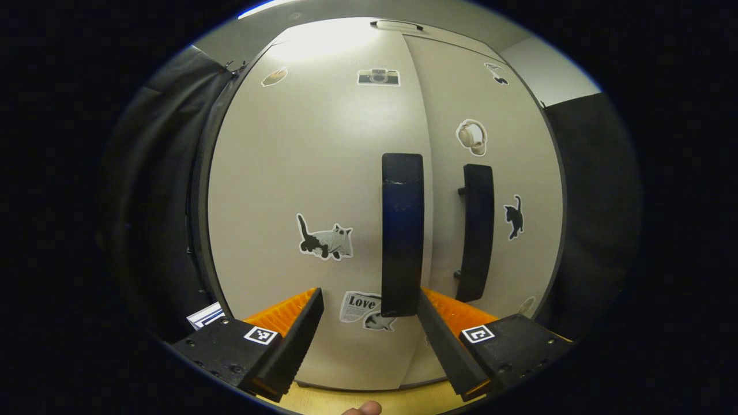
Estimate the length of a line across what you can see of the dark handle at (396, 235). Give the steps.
Real size ≈ 2.8 cm
Opposite edges: (382, 235), (423, 235)
Size in pixels = 423 - 382 = 41 px
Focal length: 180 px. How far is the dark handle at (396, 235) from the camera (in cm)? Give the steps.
Depth = focal length · real size / size in pixels = 180 · 2.8 / 41 = 12.3 cm
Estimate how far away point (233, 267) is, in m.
0.157
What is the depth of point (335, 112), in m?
0.157
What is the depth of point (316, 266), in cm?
15.5
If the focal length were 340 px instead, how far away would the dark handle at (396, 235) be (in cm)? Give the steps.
Depth = focal length · real size / size in pixels = 340 · 2.8 / 41 = 23.2 cm
